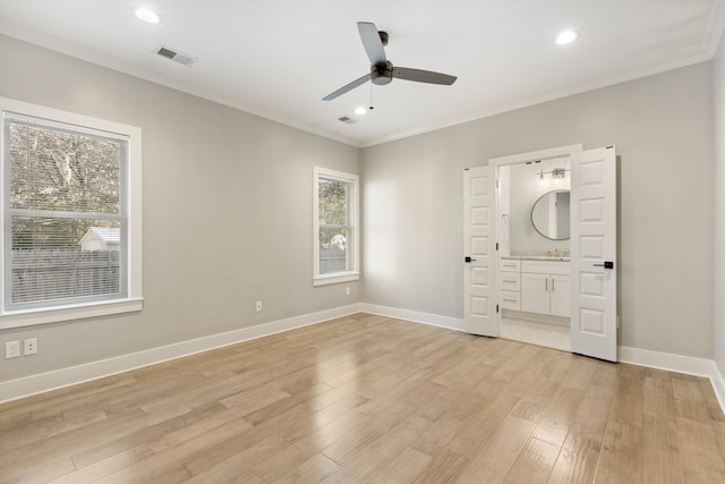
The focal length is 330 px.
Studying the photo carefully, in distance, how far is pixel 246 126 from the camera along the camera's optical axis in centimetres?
419

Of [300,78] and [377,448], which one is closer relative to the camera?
[377,448]

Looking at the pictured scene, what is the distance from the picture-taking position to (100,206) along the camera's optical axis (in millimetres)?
3109

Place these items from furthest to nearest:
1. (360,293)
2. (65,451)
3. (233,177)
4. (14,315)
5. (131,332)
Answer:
1. (360,293)
2. (233,177)
3. (131,332)
4. (14,315)
5. (65,451)

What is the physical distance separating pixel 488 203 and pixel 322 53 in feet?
8.80

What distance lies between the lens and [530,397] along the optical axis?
2.67 metres

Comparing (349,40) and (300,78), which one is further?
(300,78)

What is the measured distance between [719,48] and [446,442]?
3.82 metres

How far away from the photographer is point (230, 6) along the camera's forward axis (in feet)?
7.90

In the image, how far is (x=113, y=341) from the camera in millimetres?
3123

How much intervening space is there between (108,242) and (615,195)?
5.07 m

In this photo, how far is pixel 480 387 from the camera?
113 inches

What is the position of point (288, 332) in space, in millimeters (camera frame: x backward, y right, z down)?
(-4500, -1012, 1236)

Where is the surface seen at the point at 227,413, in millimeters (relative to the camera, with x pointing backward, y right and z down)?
(-2426, -995, 1257)

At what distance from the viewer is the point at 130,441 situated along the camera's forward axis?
208 cm

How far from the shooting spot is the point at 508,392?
2.75 metres

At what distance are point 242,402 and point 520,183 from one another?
18.1ft

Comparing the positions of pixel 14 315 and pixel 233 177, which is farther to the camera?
pixel 233 177

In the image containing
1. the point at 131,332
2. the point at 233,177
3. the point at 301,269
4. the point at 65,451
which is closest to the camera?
the point at 65,451

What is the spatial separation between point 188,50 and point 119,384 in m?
3.03

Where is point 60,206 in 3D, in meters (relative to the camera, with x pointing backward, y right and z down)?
(-2.90, -2.65, -0.31)

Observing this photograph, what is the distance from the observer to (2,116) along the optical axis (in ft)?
8.55

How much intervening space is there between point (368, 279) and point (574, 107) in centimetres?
376
